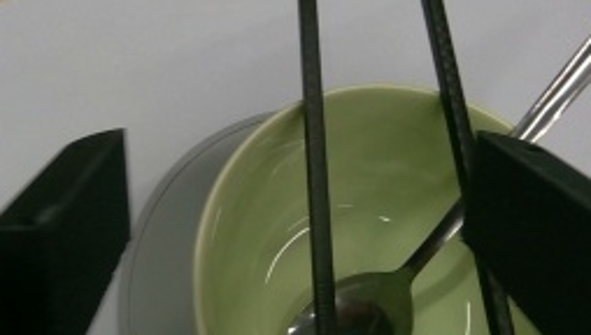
is the pale green bowl @ [394, 187] closer than 300 mm to the camera Yes.
Would you say the grey saucer @ [161, 257] lies more than 400 mm from where the camera is? No.
How big is the depth gap between the spot at pixel [394, 247] and the spot at pixel [520, 184] in mm? Just the number. 111
I need to know: is the spot at pixel [15, 138] nearer the camera than the spot at pixel [578, 182] is? No.
Camera-to-spot at pixel [201, 115] range in mm? Just the number. 226
Report the point-to-point distance between the grey saucer @ [161, 257] and the pale green bowl @ [394, 187]. In mm, please. Just the number. 92
i need the depth for the spot at pixel [184, 87]
In mm, please. Just the number. 230
